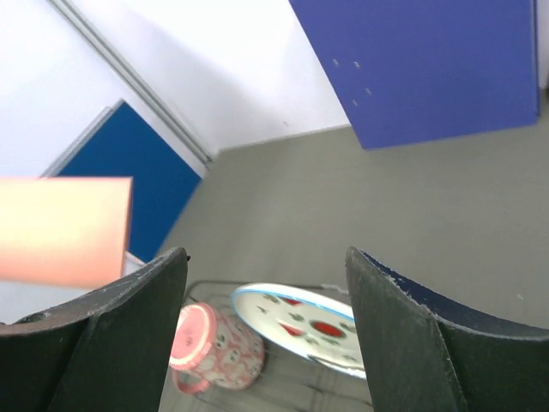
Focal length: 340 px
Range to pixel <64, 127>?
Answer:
30.4 inches
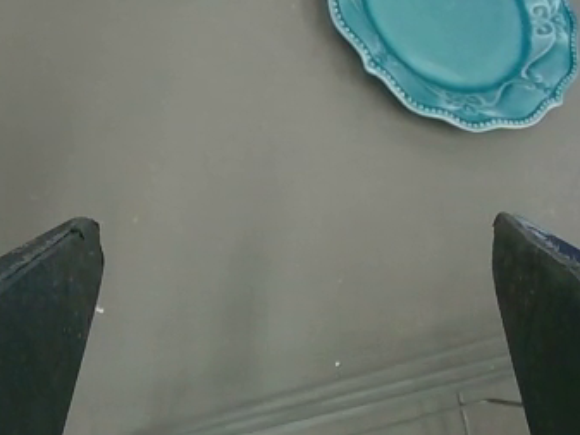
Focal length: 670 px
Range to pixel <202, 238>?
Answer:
14.4 inches
